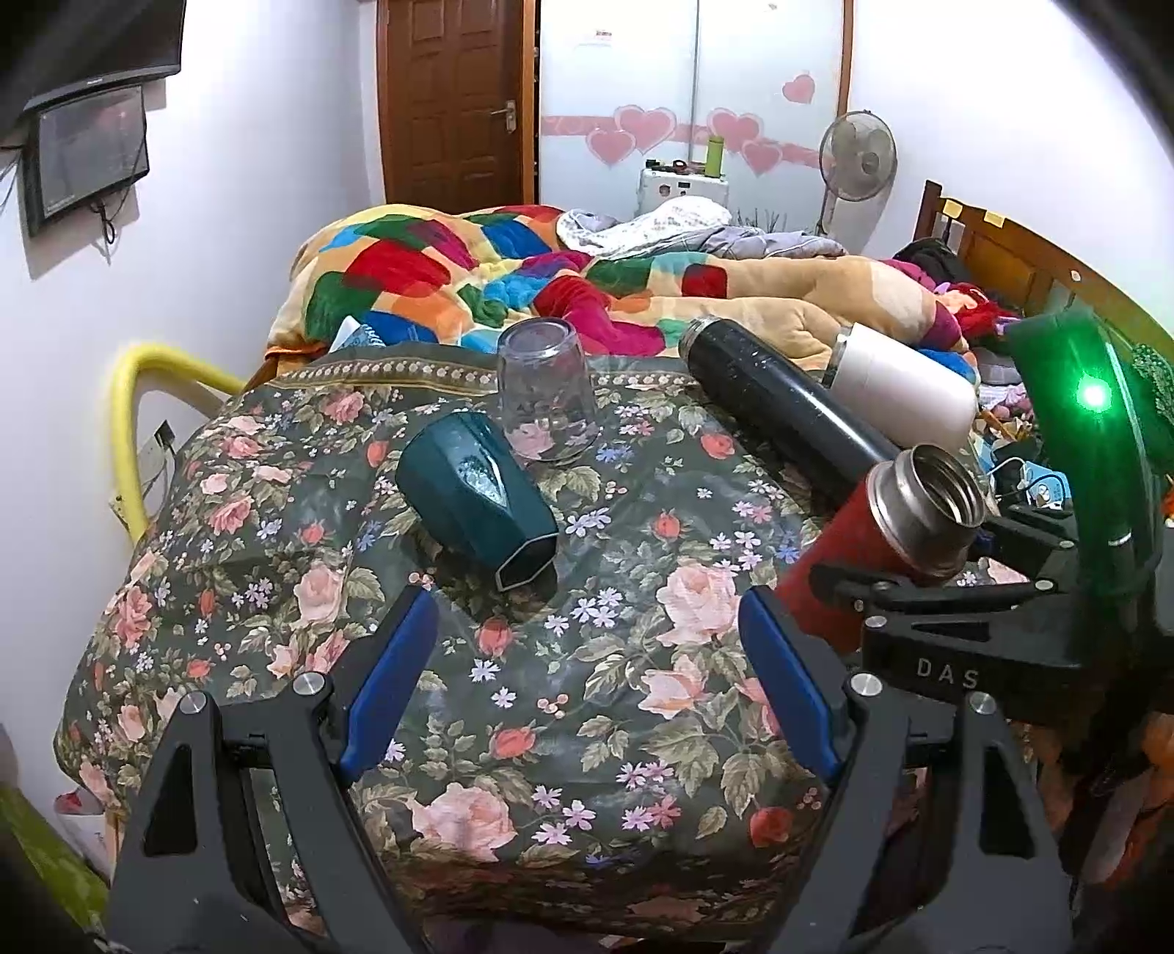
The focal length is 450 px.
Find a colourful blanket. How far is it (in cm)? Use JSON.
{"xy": [514, 272], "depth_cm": 80.0}
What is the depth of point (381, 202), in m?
2.149
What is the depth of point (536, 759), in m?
0.177
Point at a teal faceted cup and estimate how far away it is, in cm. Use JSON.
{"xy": [478, 500], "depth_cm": 21.7}
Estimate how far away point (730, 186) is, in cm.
174.8
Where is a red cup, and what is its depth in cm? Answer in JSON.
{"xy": [880, 544], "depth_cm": 14.0}
